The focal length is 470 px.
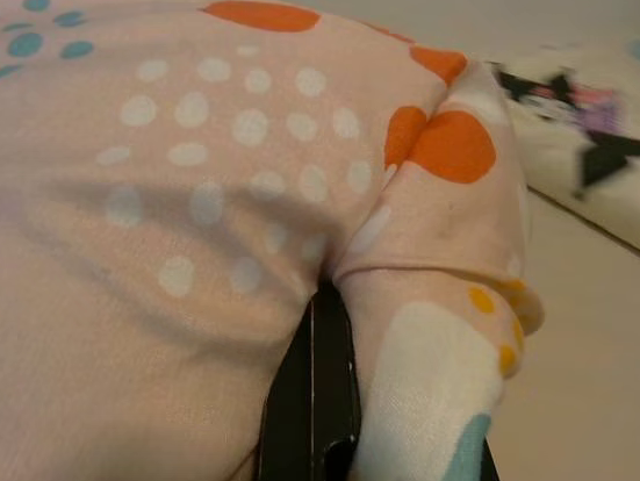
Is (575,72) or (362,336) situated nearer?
(362,336)

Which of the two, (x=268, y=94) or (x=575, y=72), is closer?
(x=268, y=94)

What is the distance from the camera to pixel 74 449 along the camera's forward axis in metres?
0.06

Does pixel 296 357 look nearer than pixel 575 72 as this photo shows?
Yes

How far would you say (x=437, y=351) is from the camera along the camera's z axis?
0.228 ft

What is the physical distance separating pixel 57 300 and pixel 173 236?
18 mm

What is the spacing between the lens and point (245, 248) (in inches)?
3.06

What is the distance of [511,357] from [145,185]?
0.07m

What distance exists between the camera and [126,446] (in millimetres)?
63

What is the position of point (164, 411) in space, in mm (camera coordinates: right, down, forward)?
(-21, 24, 65)

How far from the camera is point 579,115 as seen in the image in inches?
33.54

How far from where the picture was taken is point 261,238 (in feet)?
0.26

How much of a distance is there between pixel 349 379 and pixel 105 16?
0.325ft

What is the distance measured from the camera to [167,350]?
68 millimetres

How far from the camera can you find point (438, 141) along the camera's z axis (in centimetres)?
10.8

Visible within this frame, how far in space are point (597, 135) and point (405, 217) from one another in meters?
0.81

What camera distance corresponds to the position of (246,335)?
0.239ft

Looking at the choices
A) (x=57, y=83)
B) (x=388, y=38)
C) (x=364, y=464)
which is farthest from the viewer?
(x=388, y=38)

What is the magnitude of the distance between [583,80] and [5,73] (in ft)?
3.43

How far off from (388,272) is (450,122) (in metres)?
0.05

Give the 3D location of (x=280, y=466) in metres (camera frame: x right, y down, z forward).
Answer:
(-0.005, 0.030, 0.063)

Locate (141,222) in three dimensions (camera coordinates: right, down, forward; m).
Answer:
(-0.028, -0.003, 0.073)

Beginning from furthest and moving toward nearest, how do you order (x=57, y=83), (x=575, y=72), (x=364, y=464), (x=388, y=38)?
(x=575, y=72)
(x=388, y=38)
(x=57, y=83)
(x=364, y=464)
